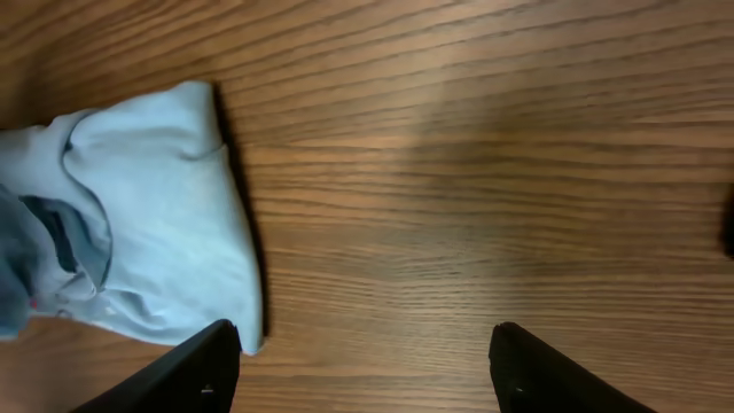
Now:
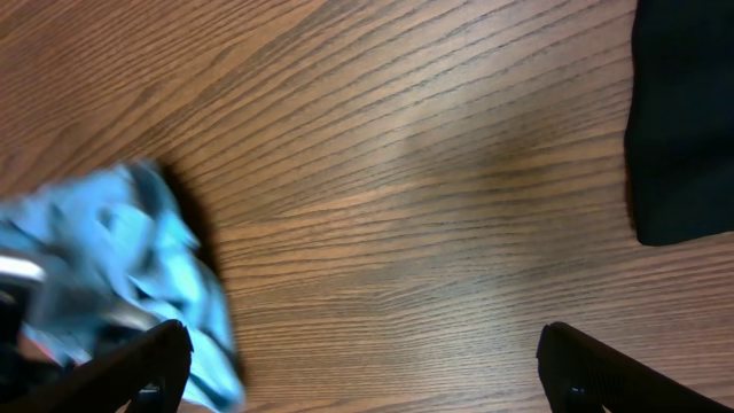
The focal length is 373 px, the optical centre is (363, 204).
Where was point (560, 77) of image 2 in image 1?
[700, 37]
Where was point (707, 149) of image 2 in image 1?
out of view
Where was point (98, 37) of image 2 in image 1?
out of view
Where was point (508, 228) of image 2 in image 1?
[570, 211]
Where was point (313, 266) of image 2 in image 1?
[323, 212]
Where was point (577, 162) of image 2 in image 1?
[679, 149]
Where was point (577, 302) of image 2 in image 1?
[620, 307]
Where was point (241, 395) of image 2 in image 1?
hidden
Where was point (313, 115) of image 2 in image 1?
[367, 24]
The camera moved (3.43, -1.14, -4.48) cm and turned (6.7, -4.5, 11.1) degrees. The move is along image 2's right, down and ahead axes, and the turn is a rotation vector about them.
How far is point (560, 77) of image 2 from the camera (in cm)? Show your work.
In image 1: (700, 37)
Lens distortion: small
With the camera's turn undone = (700, 37) rotated by (-6.7, 4.5, -11.1) degrees = (700, 13)
Parallax in x = 700 - 560 = 140 px
Pixels from centre = 700 - 363 = 337 px
Depth = (focal length × move right - pixels from centre × move ahead) / parallax = (373 × 3.43 - 337 × (-4.48)) / 140 = (1279.39 - (-1509.76)) / 140 = 2789.15 / 140 = 19.9 cm
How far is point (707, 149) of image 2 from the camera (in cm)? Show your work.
In image 1: out of view, so can't triangulate
Depth by eye ≈ 18.5 cm
